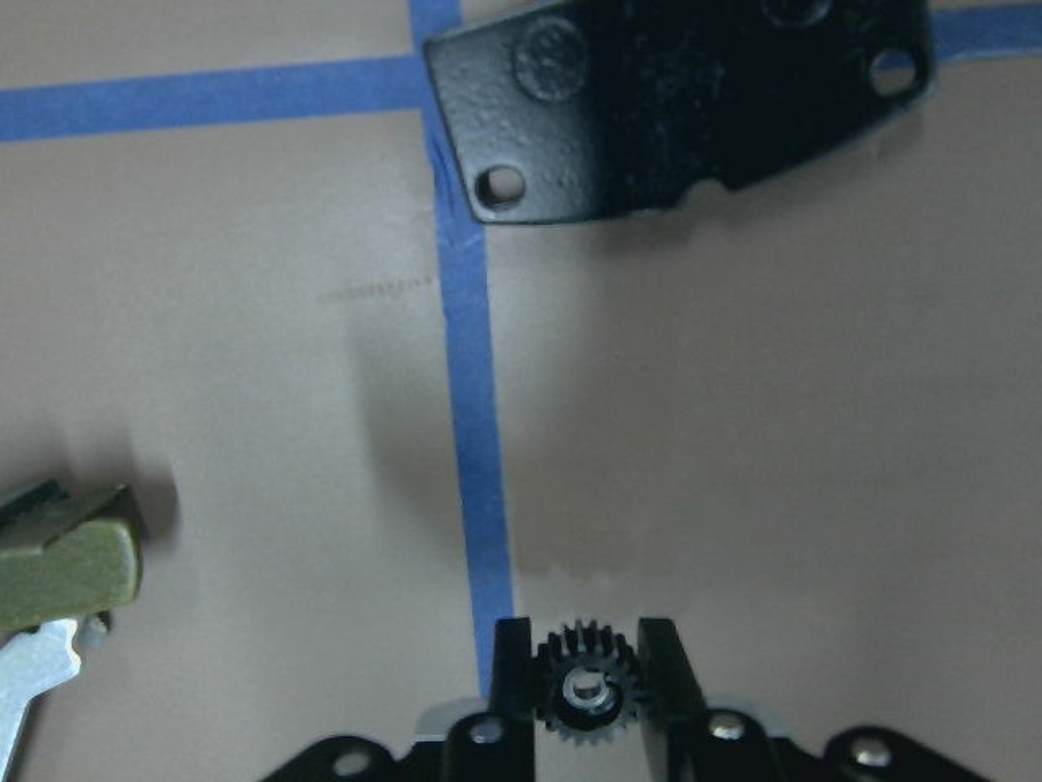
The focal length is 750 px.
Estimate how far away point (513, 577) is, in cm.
17.7
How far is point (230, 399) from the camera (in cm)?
16.6
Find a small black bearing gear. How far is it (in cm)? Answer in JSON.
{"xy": [588, 668], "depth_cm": 15.0}
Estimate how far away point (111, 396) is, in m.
0.166
